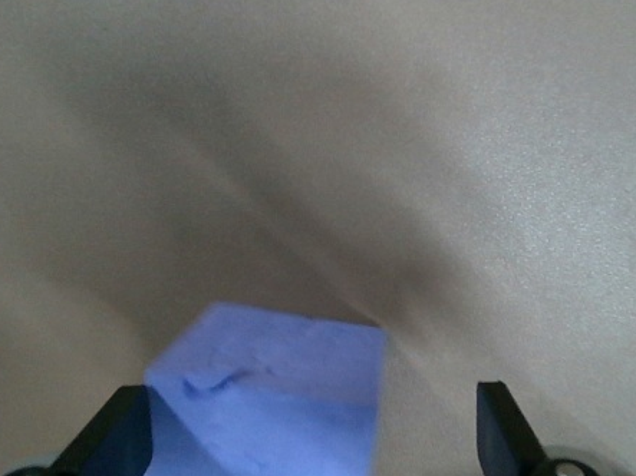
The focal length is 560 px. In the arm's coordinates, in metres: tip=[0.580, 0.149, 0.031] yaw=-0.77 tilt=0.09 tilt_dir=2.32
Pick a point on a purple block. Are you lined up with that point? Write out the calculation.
Purple block: pixel (269, 416)
Spot straight below the gripper: (314, 390)
Error right in the picture ≈ -0.006 m
Error up in the picture ≈ 0.008 m (as if seen from straight overhead; perspective puts the point's pixel below the landing spot)
Picture right, in the arm's axes = (cos(yaw), sin(yaw)) = (cos(-0.77), sin(-0.77)) = (0.718, -0.696)
Picture up, in the arm's axes = (-sin(yaw), cos(yaw)) = (0.696, 0.718)
Move = error right × picture right + error up × picture up = -0.006 × (0.718, -0.696) + 0.008 × (0.696, 0.718) = (0.001, 0.010) m
Target = tip + move = (0.580, 0.149) + (0.001, 0.010) = (0.581, 0.159) m
Distance to move = √(0.001² + 0.010²) = 0.010 m
Lined up (within 0.02 m)? 0.010 < 0.02, so yes
